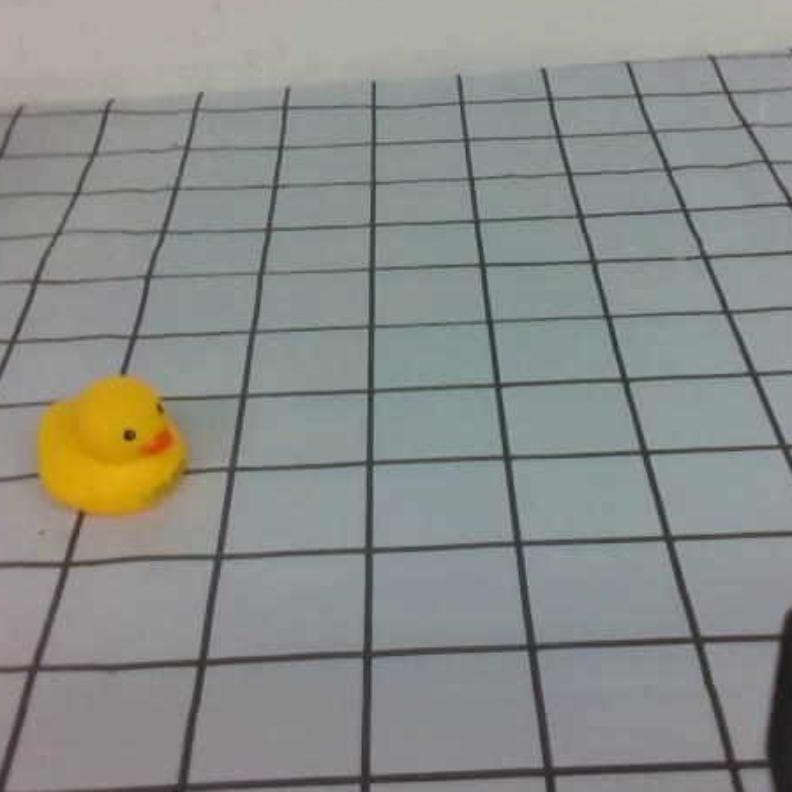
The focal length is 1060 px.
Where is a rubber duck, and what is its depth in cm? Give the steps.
Pixel: (108, 443)
Opposite edges: (45, 486), (167, 419)
Apparent size = √((167 - 45)² + (486 - 419)²) = 139 px
Physical size ≈ 4.4 cm
Distance from the camera = focal length × physical size / apparent size = 1060 × 4.4 / 139 = 33.6 cm
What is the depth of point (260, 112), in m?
0.53
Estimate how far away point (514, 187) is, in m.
0.47
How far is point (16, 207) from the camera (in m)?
0.47
